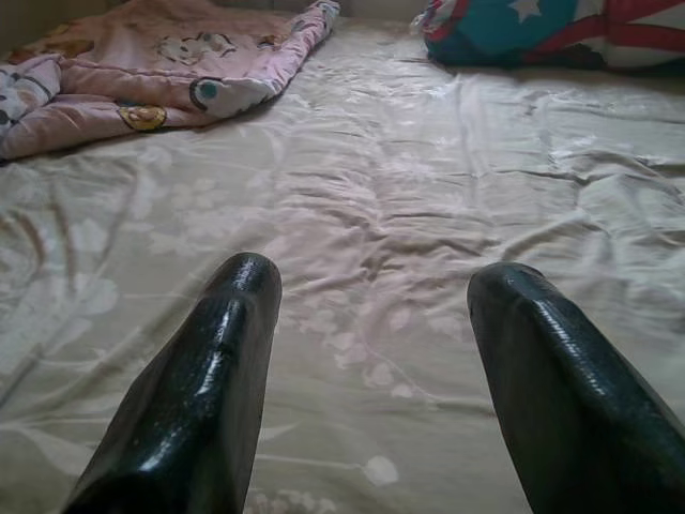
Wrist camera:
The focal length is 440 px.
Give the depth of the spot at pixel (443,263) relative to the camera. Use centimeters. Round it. Relative to the camera, the spot at pixel (443,263) sits at a depth of 47 cm.
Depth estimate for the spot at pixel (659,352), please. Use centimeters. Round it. In camera coordinates, the spot at pixel (659,352) has a depth of 38 cm.
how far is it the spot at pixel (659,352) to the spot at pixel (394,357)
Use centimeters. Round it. A string stretched from the spot at pixel (659,352) to the spot at pixel (394,357) would measure 24 cm.
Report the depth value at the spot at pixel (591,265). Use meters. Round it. Relative to the camera, the spot at pixel (591,265) sits at a depth of 0.47 m.
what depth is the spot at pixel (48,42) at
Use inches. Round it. The spot at pixel (48,42) appears at a camera distance of 38 in.
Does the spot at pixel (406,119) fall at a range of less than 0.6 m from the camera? No.
